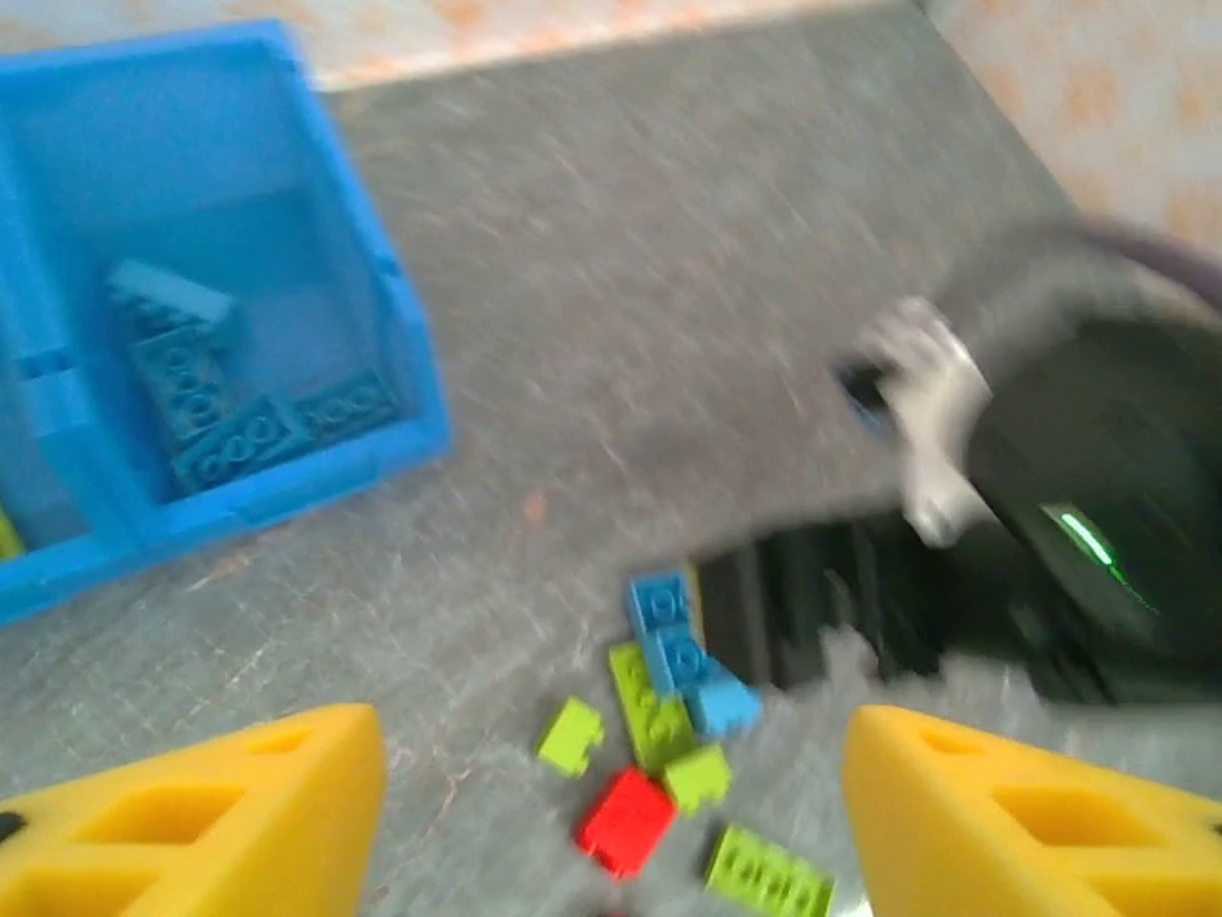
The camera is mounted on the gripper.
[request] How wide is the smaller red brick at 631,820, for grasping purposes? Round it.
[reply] It's about 0.03m across.
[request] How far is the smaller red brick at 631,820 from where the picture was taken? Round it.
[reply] 0.36m.
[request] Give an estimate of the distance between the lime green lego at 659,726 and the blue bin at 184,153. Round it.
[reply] I get 0.42m.
